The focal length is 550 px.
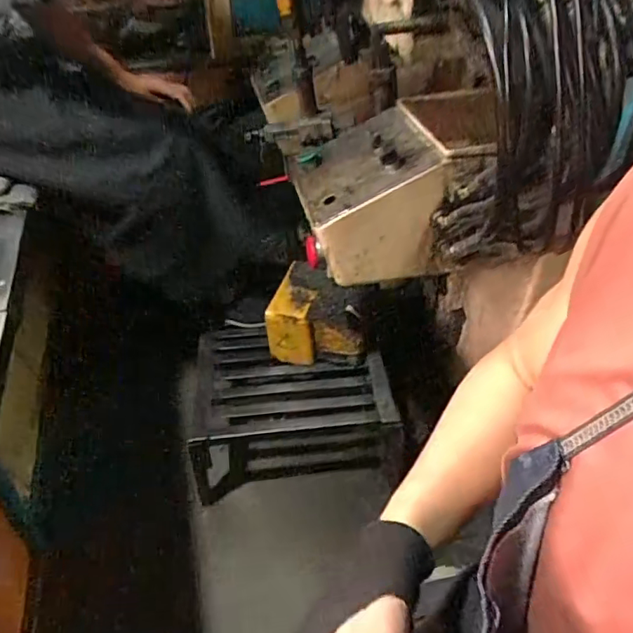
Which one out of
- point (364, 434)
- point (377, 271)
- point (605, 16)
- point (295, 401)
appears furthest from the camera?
point (364, 434)

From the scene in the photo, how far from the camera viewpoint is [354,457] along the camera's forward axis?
145.7 centimetres

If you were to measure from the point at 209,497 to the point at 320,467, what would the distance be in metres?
0.291

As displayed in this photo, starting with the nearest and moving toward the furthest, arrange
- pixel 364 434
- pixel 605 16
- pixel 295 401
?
pixel 605 16 → pixel 295 401 → pixel 364 434

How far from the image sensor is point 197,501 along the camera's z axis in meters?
1.325

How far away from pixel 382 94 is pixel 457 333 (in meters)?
0.603

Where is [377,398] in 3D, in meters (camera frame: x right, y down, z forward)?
(0.142, 0.191, 1.280)

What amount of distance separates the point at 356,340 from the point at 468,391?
2.840ft

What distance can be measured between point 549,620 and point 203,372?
43.46 inches

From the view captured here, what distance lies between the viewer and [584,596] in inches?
10.20

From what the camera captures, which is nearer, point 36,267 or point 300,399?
point 36,267

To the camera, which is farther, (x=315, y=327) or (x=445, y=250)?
(x=315, y=327)

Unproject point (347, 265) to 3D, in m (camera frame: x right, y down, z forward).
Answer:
(0.051, -0.083, 0.898)

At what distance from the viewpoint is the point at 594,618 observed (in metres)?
0.254

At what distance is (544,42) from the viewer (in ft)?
1.719

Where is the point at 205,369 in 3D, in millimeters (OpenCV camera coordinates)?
(-267, 128, 1325)

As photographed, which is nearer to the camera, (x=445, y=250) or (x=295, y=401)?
(x=445, y=250)

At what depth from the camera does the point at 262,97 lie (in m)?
1.216

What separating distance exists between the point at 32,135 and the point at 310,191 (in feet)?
1.670

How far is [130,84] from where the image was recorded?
1.275m

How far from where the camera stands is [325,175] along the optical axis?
0.913 m

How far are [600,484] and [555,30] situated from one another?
449 millimetres

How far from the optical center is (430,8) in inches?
28.75
